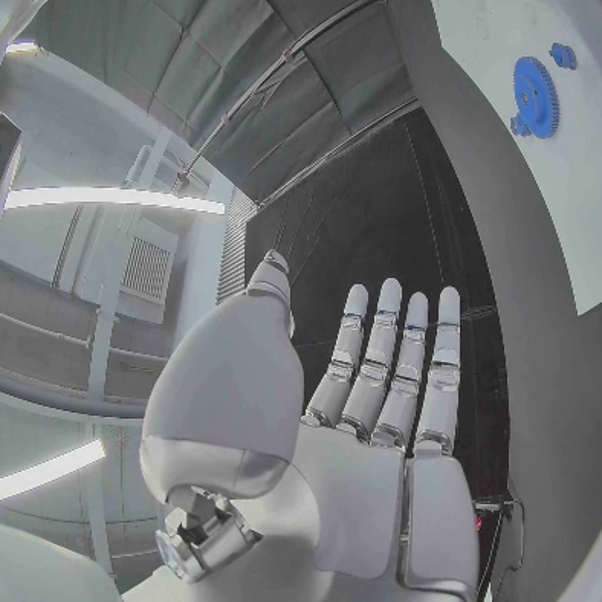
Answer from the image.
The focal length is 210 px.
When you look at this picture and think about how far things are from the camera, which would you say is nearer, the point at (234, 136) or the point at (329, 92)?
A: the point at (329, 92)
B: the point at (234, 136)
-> A: the point at (329, 92)
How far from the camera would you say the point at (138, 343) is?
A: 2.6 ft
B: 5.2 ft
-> B: 5.2 ft
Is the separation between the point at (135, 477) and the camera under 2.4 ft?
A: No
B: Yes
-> A: No
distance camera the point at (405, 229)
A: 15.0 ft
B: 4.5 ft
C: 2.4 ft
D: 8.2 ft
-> C: 2.4 ft
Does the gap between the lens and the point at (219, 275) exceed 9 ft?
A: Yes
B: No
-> B: No
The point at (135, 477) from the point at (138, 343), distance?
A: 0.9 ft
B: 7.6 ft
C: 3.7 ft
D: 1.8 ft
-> C: 3.7 ft
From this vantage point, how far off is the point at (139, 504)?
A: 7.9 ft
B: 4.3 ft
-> B: 4.3 ft
